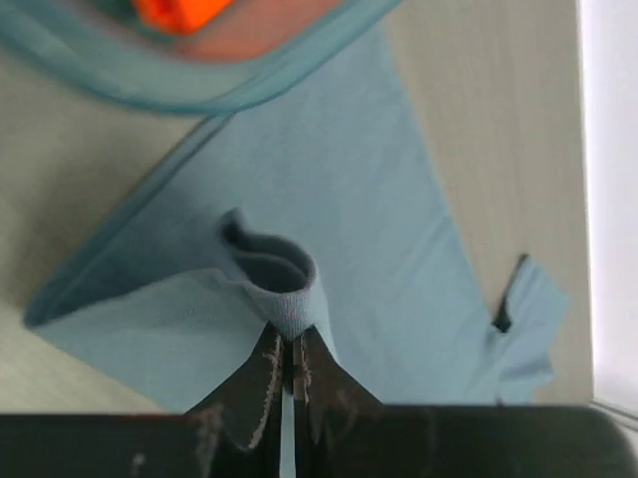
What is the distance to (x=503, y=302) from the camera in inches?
21.40

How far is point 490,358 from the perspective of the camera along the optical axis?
54.6 cm

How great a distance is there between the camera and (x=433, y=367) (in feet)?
1.491

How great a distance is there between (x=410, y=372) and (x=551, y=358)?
0.392 meters

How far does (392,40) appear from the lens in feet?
1.088

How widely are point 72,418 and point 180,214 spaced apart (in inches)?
8.47

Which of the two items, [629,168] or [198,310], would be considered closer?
[198,310]

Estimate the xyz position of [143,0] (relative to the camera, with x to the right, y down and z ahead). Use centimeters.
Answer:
(-6.3, -8.5, 18.1)

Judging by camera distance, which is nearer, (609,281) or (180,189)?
(180,189)

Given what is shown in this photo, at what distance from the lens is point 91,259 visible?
0.212m

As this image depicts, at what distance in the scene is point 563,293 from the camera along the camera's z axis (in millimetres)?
673

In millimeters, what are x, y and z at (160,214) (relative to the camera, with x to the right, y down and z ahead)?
(-74, -11, 232)

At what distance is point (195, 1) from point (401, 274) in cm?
25.8

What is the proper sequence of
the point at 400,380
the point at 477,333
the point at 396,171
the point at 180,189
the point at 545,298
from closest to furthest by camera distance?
1. the point at 180,189
2. the point at 396,171
3. the point at 400,380
4. the point at 477,333
5. the point at 545,298

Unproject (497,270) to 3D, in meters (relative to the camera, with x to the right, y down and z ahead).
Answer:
(0.182, 0.033, 0.516)

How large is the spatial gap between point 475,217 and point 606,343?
58.7 cm

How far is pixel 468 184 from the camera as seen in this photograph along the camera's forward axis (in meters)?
0.440

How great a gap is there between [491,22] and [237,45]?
1.054ft

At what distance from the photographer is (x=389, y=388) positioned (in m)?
0.408

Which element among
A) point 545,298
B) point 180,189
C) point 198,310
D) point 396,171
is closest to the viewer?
point 198,310

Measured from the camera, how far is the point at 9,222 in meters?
0.187

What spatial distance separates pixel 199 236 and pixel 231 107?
0.110 meters
